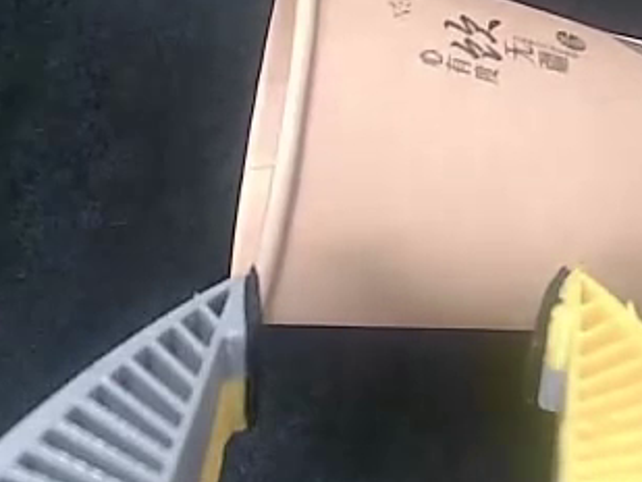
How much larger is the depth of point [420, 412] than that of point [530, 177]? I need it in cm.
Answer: ~6.0 cm
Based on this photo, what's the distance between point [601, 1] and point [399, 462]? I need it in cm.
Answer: ~11.6 cm
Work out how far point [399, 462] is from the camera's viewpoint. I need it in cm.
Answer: ~20.9 cm
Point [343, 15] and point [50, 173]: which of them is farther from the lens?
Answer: point [50, 173]
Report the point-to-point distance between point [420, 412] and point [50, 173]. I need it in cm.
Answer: ~9.9 cm
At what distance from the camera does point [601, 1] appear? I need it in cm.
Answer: ~21.8 cm
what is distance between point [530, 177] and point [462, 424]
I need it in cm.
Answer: ~7.8 cm
